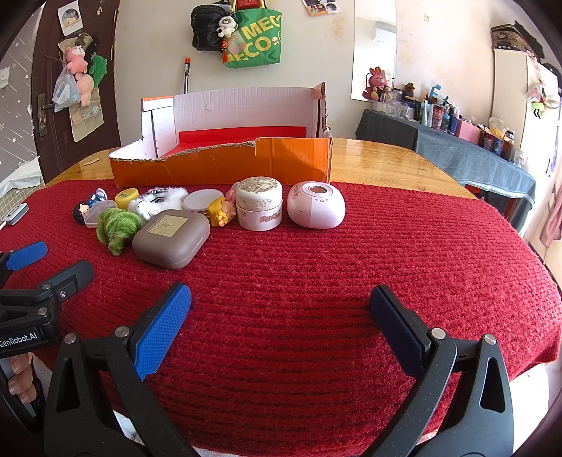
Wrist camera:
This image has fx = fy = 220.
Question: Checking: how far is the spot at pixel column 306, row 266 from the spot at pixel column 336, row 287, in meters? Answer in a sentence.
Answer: The segment joining the spot at pixel column 306, row 266 and the spot at pixel column 336, row 287 has a length of 0.023 m.

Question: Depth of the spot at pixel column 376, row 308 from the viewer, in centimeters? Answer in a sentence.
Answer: The distance between the lens and the spot at pixel column 376, row 308 is 9.6 cm.

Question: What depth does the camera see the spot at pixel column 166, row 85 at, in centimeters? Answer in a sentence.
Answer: The camera sees the spot at pixel column 166, row 85 at a depth of 111.2 cm.

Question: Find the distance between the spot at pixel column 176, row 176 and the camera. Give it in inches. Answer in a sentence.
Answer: The spot at pixel column 176, row 176 has a depth from the camera of 8.5 in.

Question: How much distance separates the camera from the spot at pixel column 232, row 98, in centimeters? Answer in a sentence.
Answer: The spot at pixel column 232, row 98 appears at a camera distance of 35.3 cm.

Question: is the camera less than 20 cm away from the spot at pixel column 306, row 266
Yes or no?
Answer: Yes

